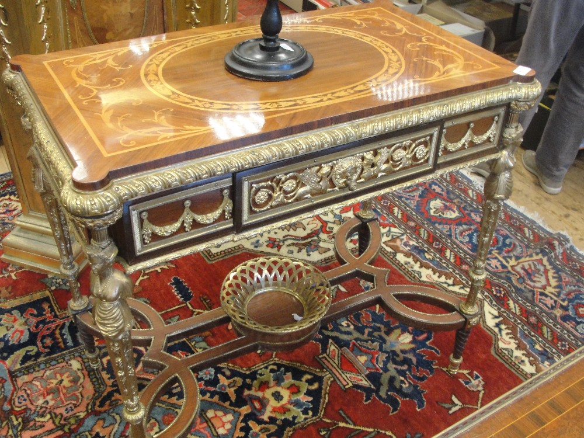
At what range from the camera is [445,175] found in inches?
108

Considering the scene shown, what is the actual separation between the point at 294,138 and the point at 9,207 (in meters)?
1.64

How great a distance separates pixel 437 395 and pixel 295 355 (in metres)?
0.44

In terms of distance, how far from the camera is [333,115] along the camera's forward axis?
1176mm

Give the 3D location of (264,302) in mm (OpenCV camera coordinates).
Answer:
(-84, 258, 1761)

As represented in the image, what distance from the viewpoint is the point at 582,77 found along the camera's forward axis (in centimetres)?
247

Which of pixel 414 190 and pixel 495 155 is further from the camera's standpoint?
pixel 414 190

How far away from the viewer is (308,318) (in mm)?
1633

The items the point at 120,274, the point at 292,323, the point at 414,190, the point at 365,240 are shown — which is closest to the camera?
the point at 120,274

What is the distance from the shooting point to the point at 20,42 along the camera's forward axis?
171 centimetres

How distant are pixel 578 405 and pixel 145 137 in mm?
1248

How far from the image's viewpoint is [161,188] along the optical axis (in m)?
1.02

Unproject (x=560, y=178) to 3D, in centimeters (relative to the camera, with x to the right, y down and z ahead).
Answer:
(126, -19, 267)

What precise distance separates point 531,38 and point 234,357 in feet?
5.88

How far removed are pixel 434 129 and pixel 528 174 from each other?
167 centimetres

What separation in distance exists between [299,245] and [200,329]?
0.69m

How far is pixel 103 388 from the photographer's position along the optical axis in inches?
65.0

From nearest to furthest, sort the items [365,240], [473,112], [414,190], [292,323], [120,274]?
[120,274], [473,112], [292,323], [365,240], [414,190]

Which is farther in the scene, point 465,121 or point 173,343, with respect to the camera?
point 173,343

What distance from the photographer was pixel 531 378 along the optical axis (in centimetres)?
175

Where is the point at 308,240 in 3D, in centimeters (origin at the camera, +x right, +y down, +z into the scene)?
(7, 8, 228)

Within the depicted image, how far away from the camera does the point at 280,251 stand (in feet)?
7.24

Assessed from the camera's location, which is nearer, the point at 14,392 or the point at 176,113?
the point at 176,113
